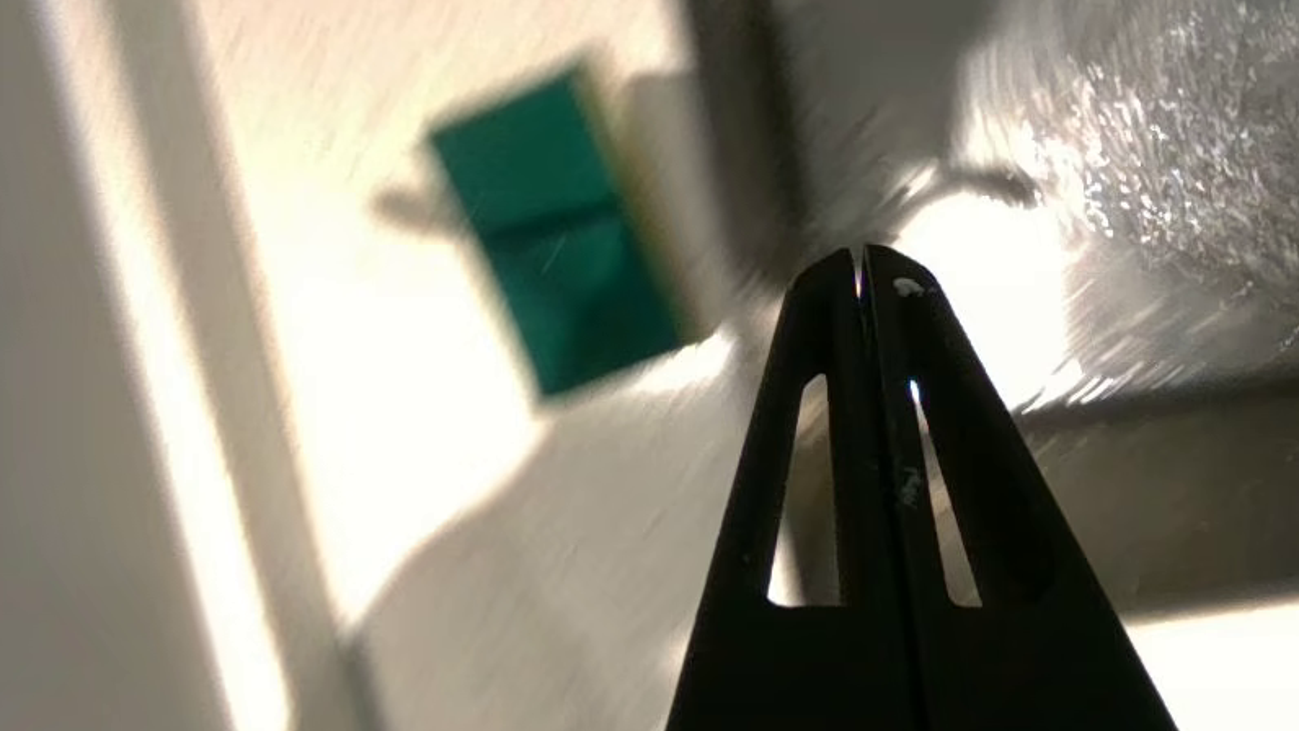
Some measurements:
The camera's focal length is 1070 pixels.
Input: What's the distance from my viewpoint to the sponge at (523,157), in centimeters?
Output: 33.4 centimeters or so.
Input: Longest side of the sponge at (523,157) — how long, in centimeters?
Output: My estimate is 9.2 centimeters.
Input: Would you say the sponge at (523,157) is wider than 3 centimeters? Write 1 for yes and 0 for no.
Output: 1
